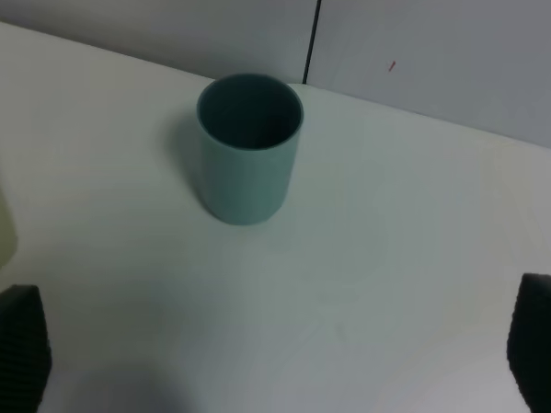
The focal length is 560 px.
[request] Quick check: fingertips to the teal cup seen at <249, 113>, along the approach axis, how far?
[reply] around 0.314 m
[request] Sideways, where's the teal cup seen at <249, 113> compared to the fingertips?
[reply] 0.007 m left
